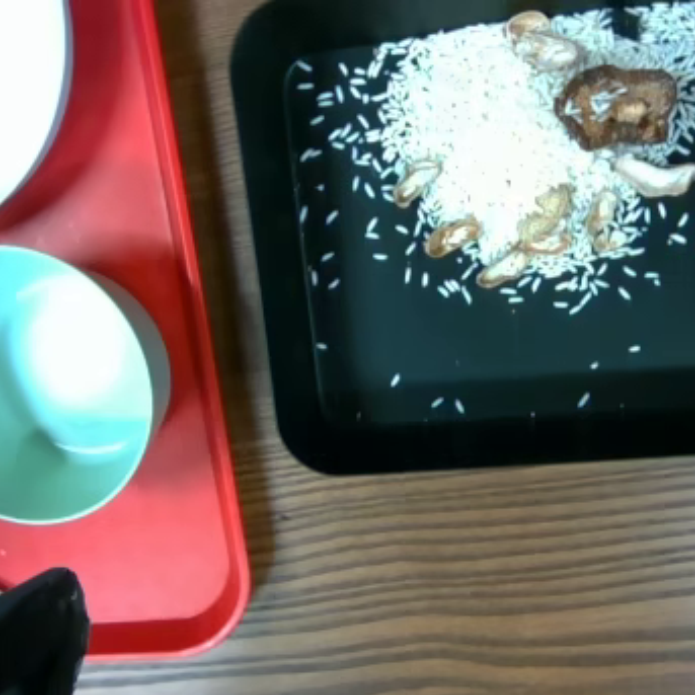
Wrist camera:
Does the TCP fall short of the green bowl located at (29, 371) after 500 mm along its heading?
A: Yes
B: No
B
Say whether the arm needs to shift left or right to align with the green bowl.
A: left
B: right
A
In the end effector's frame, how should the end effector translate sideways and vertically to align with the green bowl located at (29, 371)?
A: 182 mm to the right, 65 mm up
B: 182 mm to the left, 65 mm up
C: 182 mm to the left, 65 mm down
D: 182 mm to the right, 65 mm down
C
